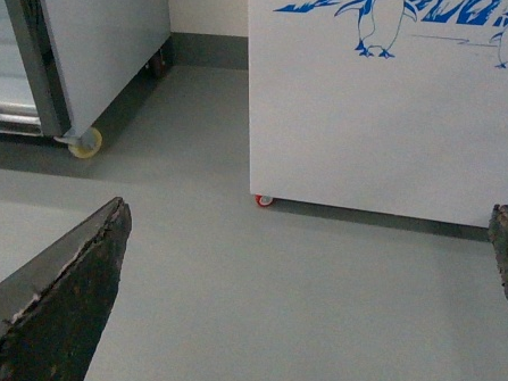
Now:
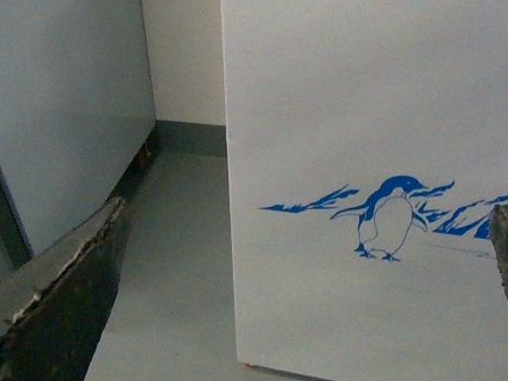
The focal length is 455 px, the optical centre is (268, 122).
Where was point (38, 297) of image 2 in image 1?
on the gripper
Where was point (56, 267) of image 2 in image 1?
on the gripper
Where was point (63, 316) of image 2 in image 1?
on the gripper
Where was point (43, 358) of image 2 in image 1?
on the gripper
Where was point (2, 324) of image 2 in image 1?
on the gripper
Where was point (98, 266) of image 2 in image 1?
on the gripper
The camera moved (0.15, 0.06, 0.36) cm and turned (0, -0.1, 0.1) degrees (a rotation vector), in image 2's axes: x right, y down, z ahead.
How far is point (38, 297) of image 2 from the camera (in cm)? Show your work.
In image 1: it moves with the camera, so can't triangulate
Depth ≈ 6.8 cm
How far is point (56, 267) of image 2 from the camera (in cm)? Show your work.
In image 1: it moves with the camera, so can't triangulate
Depth ≈ 7.4 cm
